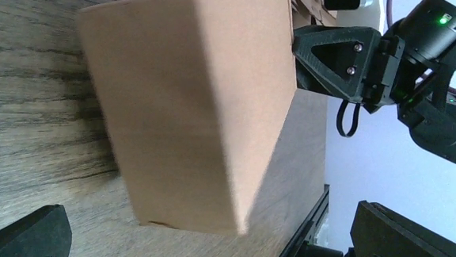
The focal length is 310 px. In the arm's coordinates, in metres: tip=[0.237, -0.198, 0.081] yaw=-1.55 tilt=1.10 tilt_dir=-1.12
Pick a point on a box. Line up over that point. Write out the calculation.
Box: at (192, 70)
Where the gripper would land: (58, 187)
Gap right in the image ≈ 0.011 m
Gap up in the image ≈ 0.047 m
Image right, in the arm's axes = (cos(yaw), sin(yaw)) = (cos(-1.55), sin(-1.55)) = (0.021, -1.000)
Image up, in the arm's axes = (-sin(yaw), cos(yaw)) = (1.000, 0.021)
Move = gap right × image right + gap up × image up = 0.011 × (0.021, -1.000) + 0.047 × (1.000, 0.021) = (0.047, -0.010) m
New position = tip + move = (0.237, -0.198) + (0.047, -0.010) = (0.284, -0.208) m
Length of the move = √(0.047² + (-0.010)²) = 0.048 m
Lined up before the move (within 0.02 m)? 0.048 ≥ 0.02, so no
